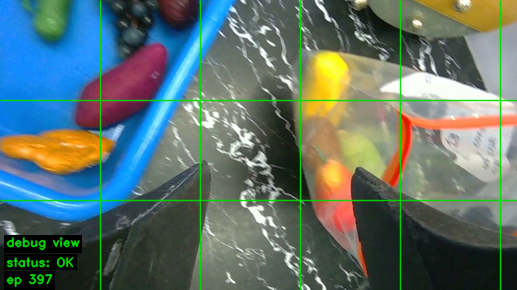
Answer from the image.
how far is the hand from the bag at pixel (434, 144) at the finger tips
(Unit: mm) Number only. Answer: 118
